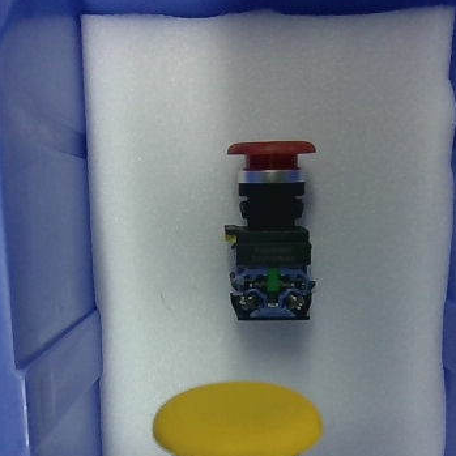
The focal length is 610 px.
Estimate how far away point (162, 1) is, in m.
0.275
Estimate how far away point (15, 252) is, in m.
0.197
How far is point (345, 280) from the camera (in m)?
0.296
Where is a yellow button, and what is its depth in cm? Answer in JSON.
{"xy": [235, 423], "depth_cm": 14.6}
